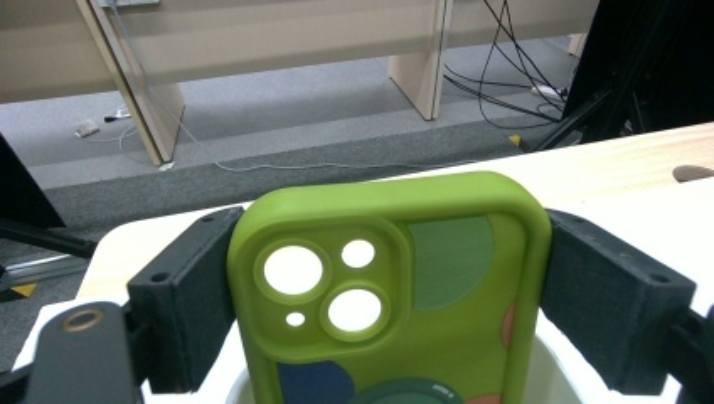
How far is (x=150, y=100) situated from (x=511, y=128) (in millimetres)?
1516

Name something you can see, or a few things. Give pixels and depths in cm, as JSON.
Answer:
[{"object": "lime-green phone case", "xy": [388, 295], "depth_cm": 8.6}]

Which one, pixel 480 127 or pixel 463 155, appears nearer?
pixel 463 155

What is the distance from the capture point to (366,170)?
1.457 meters

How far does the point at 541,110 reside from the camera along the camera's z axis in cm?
168.1

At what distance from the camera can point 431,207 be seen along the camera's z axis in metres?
0.079

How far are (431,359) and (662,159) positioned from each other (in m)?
0.416

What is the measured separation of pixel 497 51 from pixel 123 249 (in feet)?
7.231

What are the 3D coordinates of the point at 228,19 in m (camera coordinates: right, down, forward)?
(-0.451, -0.648, 1.282)

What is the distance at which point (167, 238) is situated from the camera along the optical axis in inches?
12.08

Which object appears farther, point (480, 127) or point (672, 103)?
point (480, 127)

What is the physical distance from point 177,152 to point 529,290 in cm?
175.6

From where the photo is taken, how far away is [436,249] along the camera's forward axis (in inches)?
3.26

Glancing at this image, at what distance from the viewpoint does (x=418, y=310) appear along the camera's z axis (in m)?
0.087

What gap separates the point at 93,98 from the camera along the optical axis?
204.6 centimetres

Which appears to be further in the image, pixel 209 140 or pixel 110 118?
pixel 110 118

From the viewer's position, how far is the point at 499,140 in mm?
1575

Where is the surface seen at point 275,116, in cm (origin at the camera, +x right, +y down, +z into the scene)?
(-40.2, -42.7, 181.9)
